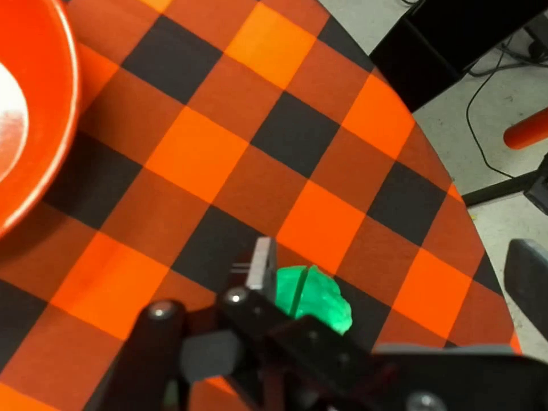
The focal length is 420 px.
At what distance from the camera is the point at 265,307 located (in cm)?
11.3

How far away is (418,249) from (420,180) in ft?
0.14

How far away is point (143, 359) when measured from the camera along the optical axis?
0.311 ft

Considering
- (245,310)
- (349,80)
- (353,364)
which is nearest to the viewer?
(353,364)

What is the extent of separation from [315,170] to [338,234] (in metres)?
0.04

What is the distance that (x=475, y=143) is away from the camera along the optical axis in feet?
3.79

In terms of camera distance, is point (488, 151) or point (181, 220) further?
point (488, 151)

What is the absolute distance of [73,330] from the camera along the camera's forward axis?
8.54 inches

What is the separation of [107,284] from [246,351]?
0.423 ft

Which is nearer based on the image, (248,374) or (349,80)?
(248,374)

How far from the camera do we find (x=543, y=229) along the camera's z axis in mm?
1155

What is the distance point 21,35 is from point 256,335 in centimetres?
19.3

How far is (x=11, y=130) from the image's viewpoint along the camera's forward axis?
8.85 inches

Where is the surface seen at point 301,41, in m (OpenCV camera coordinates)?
(0.017, -0.102, 0.260)

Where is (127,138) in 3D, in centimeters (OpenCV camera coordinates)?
(-7.9, -3.6, 23.7)

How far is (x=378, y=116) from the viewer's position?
0.858 feet

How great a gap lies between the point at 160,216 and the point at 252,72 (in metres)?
0.10

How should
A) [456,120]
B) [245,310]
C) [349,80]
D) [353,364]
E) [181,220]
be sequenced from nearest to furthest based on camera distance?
1. [353,364]
2. [245,310]
3. [181,220]
4. [349,80]
5. [456,120]

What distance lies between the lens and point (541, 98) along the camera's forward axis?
119.1 centimetres

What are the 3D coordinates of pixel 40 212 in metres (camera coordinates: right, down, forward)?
(-0.117, 0.004, 0.224)

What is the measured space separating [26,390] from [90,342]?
0.03m

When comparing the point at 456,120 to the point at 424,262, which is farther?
the point at 456,120

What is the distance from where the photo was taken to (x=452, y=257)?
0.26 meters
